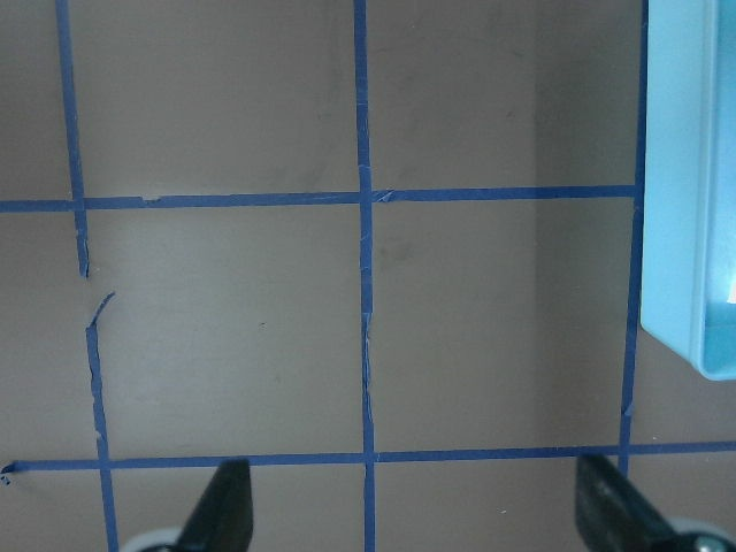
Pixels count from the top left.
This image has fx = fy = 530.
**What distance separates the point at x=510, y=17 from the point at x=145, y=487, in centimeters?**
52.9 cm or so.

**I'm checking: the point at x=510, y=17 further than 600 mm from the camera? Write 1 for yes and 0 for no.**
0

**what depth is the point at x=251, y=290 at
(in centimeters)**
About 47.3 cm from the camera.

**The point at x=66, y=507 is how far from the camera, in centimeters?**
Approximately 50.6 cm.

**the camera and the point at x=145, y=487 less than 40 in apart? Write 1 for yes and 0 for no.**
1

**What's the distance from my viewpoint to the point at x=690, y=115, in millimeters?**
The camera is 382 mm from the point at x=690, y=115.

